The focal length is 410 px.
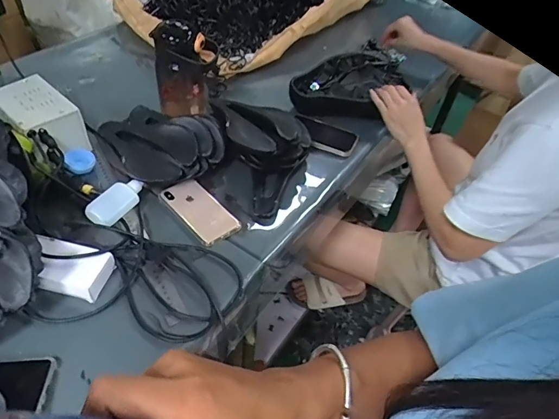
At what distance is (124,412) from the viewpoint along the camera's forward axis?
17.4 cm

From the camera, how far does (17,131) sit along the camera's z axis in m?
0.645

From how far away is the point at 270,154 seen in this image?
2.349 ft

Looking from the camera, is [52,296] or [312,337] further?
[312,337]

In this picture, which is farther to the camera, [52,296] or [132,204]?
[132,204]

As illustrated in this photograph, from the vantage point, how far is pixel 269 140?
712mm

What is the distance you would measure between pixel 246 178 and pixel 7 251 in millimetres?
383

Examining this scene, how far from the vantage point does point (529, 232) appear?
0.691m

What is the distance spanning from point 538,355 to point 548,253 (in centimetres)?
66.3

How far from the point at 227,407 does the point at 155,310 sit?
1.288ft

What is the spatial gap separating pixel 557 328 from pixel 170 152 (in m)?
0.607

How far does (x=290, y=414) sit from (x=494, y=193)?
0.523m

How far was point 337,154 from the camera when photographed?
0.817 m

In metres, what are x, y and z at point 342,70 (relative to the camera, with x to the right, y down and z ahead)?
(0.141, -0.310, 0.914)

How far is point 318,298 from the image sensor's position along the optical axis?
132.7 centimetres

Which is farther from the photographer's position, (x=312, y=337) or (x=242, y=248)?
(x=312, y=337)

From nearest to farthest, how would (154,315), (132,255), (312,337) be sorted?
(154,315) → (132,255) → (312,337)

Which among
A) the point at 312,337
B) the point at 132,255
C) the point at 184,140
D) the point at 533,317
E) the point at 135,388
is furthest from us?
the point at 312,337

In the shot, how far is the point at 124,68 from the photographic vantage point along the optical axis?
4.117 ft

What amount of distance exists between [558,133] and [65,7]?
8.955 feet

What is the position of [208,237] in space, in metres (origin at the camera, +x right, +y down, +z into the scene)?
(-0.111, 0.044, 0.639)

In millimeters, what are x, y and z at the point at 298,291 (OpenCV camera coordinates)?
(62, 274, 1367)

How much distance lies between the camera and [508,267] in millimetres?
811
